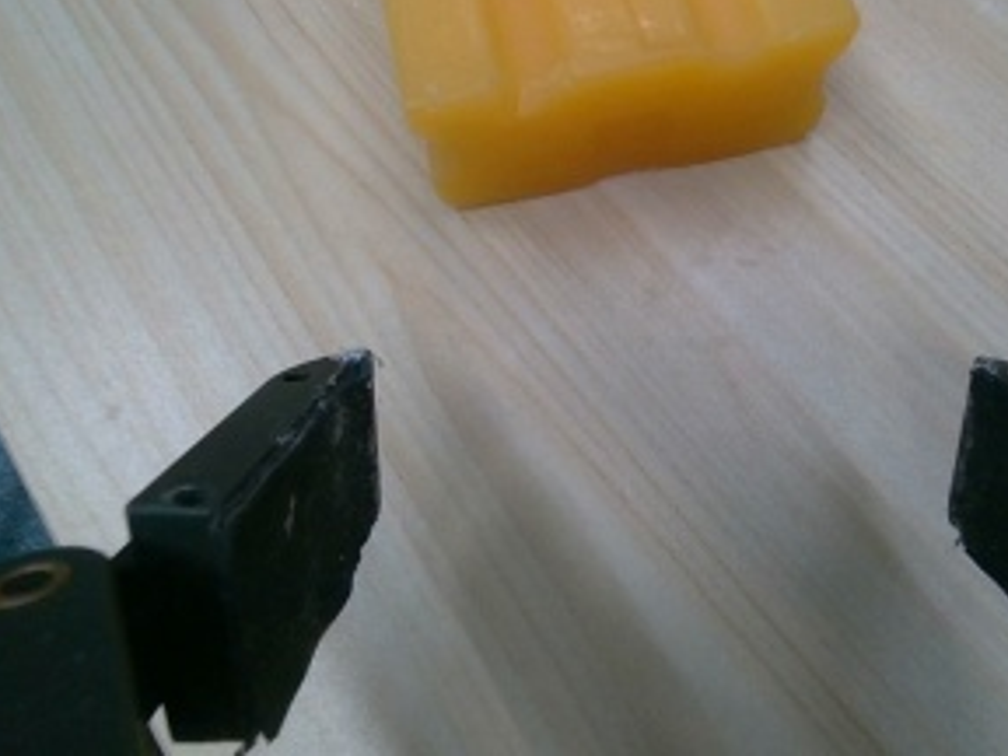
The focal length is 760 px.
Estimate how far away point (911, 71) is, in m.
0.147
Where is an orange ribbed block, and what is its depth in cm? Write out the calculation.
Location: (621, 43)
Edge pixels: (397, 61), (831, 61)
Size in the image = 831 - 397 = 434 px
True size ~ 6.7 cm
Depth = focal length * true size / size in the image = 760 * 6.7 / 434 = 11.7 cm
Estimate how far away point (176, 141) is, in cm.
14.8
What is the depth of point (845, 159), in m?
0.141
